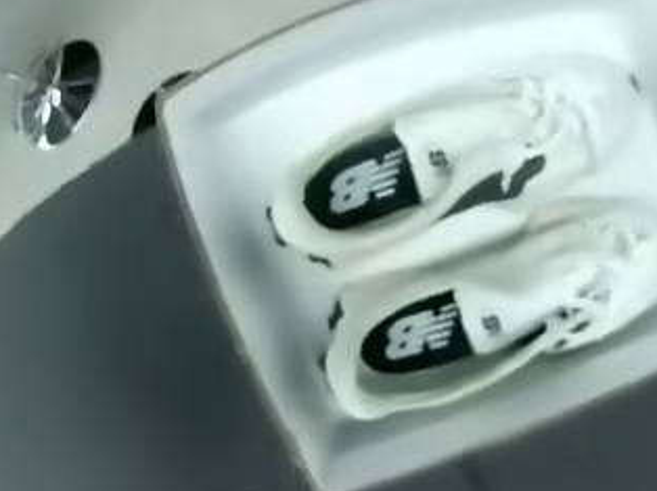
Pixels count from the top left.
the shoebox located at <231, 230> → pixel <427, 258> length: 152 mm
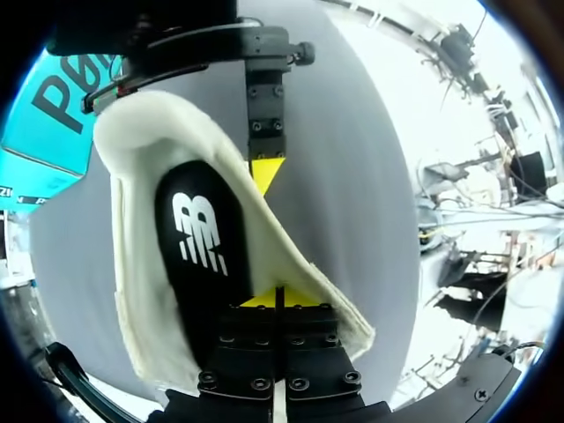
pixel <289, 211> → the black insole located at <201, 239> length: 78 mm
